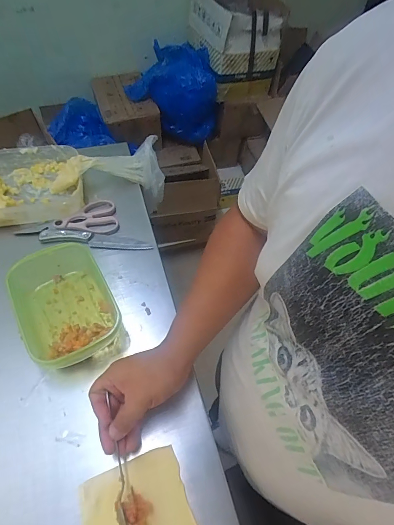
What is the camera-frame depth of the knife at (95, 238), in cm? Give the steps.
Edges: (38, 234), (153, 247)
Physical size across the line of sight ~ 21.7 cm
Size in the image = sqrt((153 - 38)**2 + (247 - 234)**2) = 116 px
Focal length ~ 320 px
Distance from the camera = focal length * physical size / size in the image = 320 * 21.7 / 116 = 59.9 cm
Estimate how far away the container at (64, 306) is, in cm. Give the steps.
Edges: (38, 251), (85, 360)
Physical size across the line of sight ~ 18.5 cm
Size in the image = sqrt((85 - 38)**2 + (360 - 251)**2) = 119 px
Distance from the camera = focal length * physical size / size in the image = 320 * 18.5 / 119 = 49.7 cm
